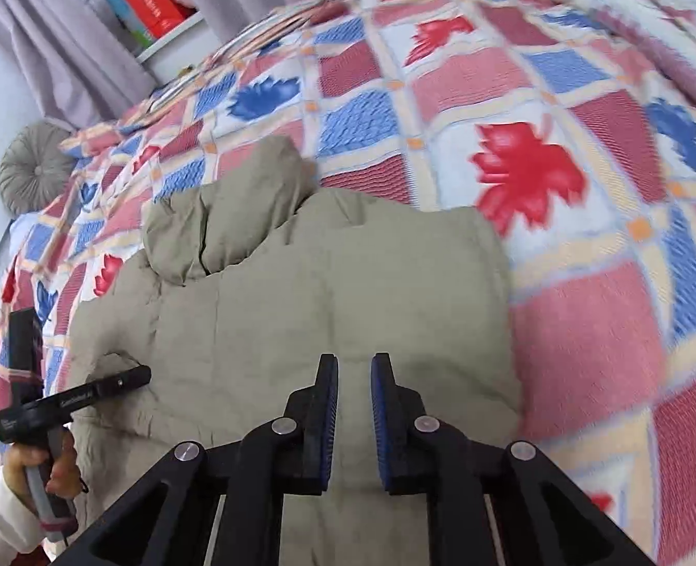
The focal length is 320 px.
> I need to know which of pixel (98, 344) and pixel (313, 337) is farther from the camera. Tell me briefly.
Probably pixel (98, 344).
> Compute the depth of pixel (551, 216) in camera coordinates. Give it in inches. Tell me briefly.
I'd estimate 7.9 in.
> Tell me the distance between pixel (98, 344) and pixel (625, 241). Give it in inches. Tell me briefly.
The distance is about 21.8 in.
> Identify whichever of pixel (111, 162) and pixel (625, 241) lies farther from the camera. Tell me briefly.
Pixel (111, 162).
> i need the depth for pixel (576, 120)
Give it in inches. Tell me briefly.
I'd estimate 8.8 in.
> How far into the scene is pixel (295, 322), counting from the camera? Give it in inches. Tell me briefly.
Estimated at 8.9 in.
